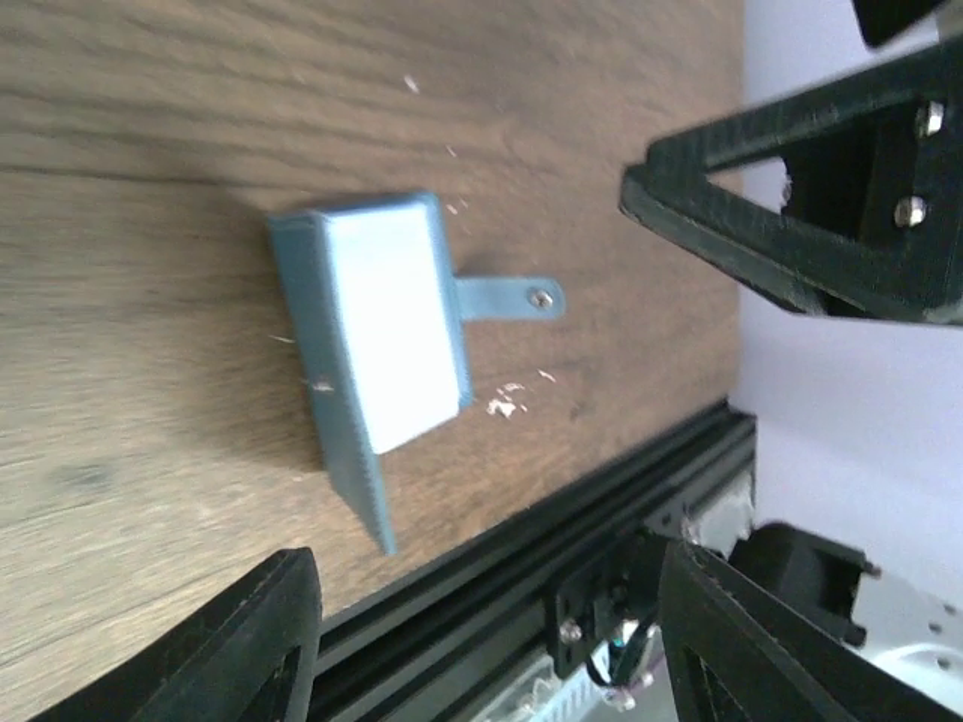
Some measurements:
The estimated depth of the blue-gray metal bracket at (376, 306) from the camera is 9 inches.
